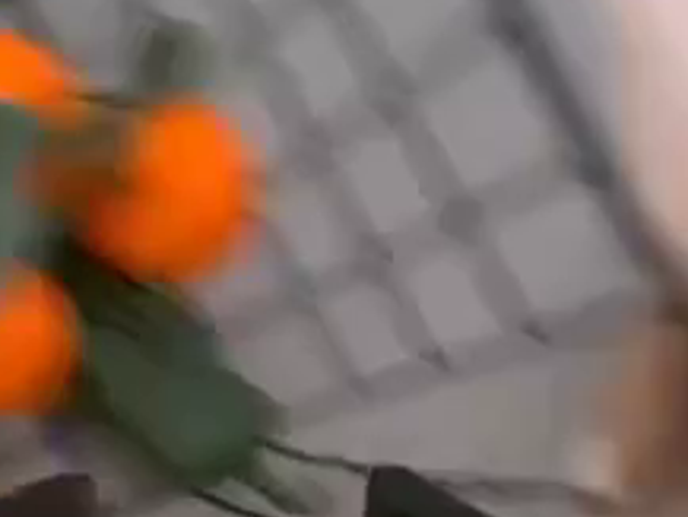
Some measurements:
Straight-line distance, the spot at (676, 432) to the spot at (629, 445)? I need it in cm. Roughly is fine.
It's about 2 cm.
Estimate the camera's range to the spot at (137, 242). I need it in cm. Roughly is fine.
20 cm or so.
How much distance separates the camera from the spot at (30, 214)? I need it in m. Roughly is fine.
Somewhere near 0.17 m.
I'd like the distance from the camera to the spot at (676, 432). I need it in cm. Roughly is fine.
Its depth is about 32 cm.
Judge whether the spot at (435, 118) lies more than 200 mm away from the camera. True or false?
True
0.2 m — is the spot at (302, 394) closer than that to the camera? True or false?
False
